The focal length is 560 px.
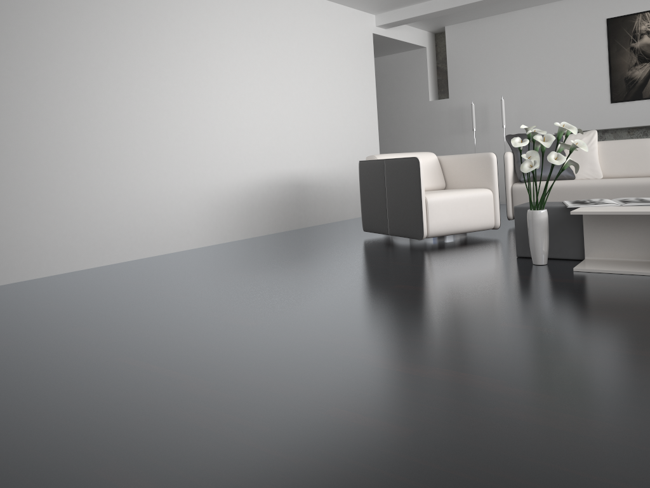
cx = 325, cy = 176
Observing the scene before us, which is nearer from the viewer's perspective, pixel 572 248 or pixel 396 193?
pixel 572 248

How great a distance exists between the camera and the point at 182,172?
15.4ft

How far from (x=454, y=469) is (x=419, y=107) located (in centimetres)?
737

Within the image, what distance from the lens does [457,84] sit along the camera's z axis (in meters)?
7.84

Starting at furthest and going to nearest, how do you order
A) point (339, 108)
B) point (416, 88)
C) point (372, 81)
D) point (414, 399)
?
1. point (416, 88)
2. point (372, 81)
3. point (339, 108)
4. point (414, 399)

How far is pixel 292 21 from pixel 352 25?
1.10m

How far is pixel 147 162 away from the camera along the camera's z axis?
4.43 meters

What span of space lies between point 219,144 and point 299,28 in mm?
1715

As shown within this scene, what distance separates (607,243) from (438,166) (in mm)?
1938

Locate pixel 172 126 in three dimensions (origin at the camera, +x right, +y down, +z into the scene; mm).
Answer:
(-1263, -419, 4624)

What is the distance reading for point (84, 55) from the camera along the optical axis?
4.05 meters

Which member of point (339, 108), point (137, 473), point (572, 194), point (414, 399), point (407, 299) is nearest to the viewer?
point (137, 473)

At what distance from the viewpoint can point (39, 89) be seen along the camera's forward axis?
3.80m

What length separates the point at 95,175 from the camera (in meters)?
4.09

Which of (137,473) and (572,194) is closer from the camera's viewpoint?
(137,473)

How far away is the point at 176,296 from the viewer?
9.59 feet

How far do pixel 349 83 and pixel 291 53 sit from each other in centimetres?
102

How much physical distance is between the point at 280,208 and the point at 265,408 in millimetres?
4140

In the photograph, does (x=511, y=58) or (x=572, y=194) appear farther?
(x=511, y=58)

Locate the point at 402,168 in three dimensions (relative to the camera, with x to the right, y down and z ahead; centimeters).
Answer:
(58, -7, 424)

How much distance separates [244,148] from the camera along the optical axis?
5.24m

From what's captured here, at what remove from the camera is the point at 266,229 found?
17.8 feet

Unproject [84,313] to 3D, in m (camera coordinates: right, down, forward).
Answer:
(-1.15, 0.65, 2.67)
